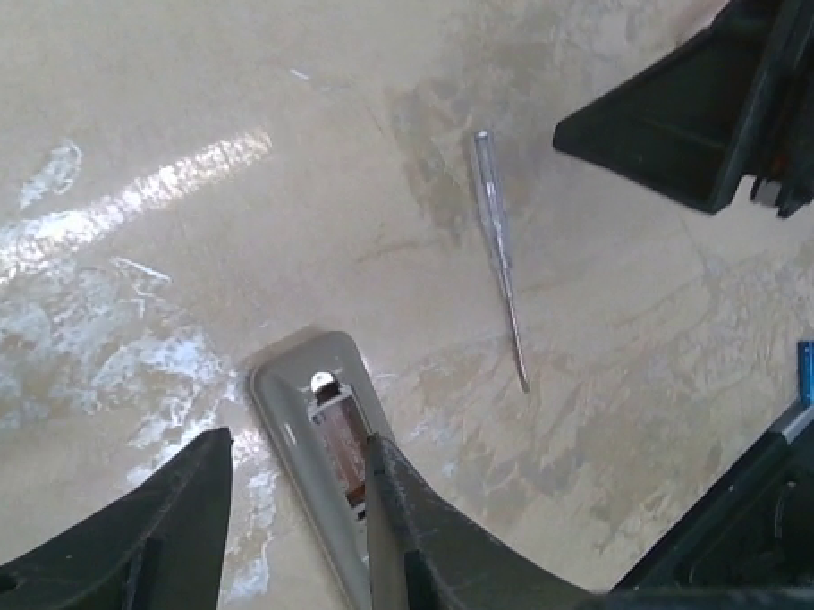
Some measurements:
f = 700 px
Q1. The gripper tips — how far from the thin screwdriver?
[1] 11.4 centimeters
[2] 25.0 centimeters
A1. [2]

